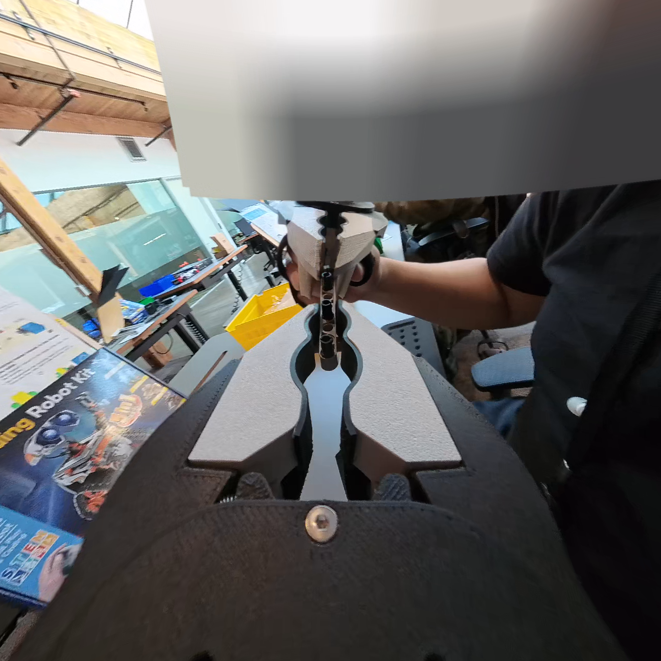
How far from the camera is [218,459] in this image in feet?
0.213

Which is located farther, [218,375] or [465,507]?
[218,375]

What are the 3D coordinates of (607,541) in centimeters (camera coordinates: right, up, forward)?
(17.5, -13.3, 17.6)

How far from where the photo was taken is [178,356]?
3285 millimetres

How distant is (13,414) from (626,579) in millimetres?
661

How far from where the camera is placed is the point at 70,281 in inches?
145.54

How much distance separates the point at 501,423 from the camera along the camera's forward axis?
1.399 feet

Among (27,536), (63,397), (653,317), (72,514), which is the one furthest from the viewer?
(63,397)

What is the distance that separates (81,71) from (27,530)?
5.150m

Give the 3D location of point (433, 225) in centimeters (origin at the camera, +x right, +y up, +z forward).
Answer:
(40.6, 41.3, 109.2)

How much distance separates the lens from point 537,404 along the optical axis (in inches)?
10.39

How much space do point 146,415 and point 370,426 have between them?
567 mm

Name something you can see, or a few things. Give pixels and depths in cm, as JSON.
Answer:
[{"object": "thin grey perforated beam", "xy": [327, 323], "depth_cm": 13.0}, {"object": "instruction sheet", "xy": [32, 343], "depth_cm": 50.9}, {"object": "blue kit box", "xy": [82, 429], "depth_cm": 43.0}]

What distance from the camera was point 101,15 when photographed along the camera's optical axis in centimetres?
394.0

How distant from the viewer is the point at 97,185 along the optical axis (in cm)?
448.6

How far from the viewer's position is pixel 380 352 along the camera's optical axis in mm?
98

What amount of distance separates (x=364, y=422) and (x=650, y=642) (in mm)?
247

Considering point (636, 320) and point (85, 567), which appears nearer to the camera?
point (85, 567)
